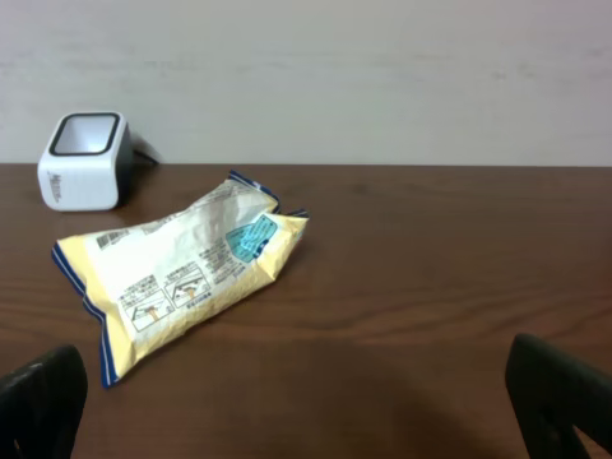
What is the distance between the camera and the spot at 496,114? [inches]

22 in

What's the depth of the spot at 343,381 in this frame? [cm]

28 cm

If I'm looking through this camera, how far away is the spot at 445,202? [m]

0.51 m

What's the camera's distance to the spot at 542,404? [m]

0.09 m

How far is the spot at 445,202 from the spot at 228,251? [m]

0.30 m

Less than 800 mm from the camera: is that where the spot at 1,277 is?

yes

